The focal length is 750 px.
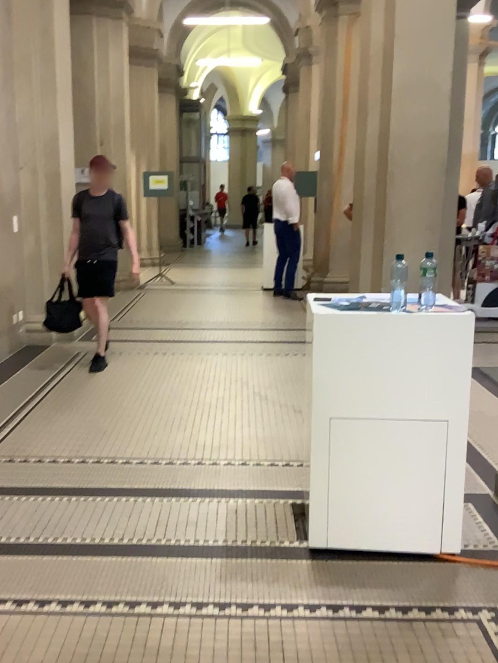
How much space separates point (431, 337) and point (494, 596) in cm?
98

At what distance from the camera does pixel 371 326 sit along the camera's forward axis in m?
2.87

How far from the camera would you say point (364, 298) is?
3.04 meters

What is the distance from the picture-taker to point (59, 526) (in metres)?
3.26

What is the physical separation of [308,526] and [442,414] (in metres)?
0.71

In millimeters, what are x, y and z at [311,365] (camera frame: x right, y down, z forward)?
(245, 131, 2911)

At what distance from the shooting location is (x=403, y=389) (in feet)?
9.45

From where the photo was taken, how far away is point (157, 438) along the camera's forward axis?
14.7ft

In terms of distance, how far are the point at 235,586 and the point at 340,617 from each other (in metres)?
0.42

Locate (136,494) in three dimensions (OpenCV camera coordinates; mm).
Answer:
(-553, 805, 3644)

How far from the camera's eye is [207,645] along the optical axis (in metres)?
2.41

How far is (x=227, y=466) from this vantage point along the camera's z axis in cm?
406

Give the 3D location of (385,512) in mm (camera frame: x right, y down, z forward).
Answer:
(541, 717, 2974)

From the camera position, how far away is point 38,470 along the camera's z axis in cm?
396

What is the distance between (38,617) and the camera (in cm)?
255
